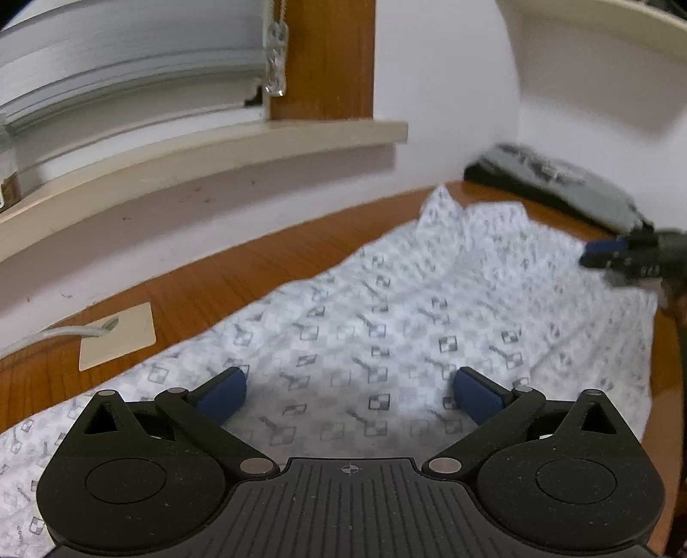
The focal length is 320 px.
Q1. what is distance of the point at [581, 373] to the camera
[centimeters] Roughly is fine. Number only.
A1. 15

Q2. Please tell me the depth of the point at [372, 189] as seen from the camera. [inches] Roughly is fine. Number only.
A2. 17

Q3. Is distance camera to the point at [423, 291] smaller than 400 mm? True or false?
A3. true

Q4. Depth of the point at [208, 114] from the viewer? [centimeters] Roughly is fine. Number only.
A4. 31

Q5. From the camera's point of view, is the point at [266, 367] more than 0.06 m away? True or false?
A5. true

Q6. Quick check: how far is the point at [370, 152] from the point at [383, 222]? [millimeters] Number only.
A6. 106

